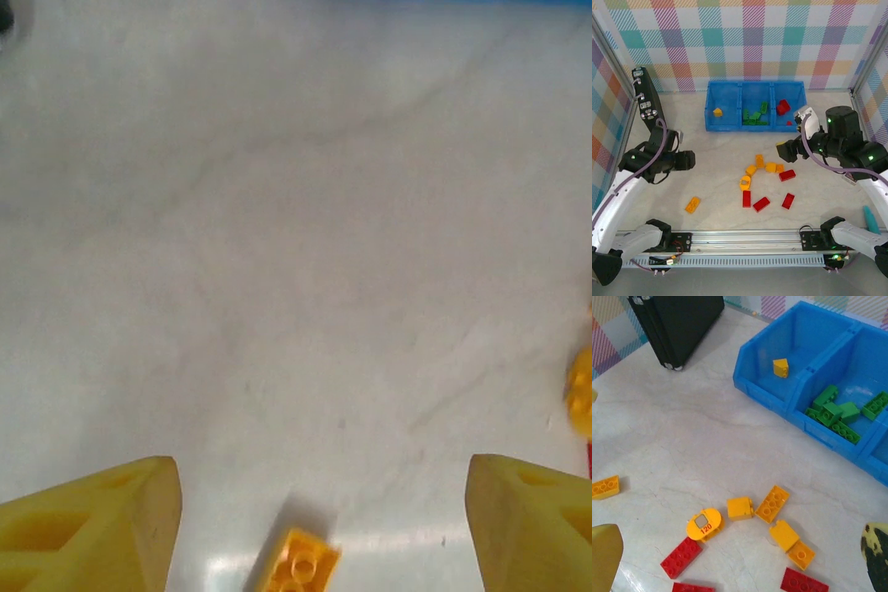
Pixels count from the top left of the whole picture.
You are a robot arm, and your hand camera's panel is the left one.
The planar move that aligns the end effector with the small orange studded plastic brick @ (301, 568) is 0 inches left and 7 inches down.
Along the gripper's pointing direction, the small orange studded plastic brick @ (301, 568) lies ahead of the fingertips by 4 inches.
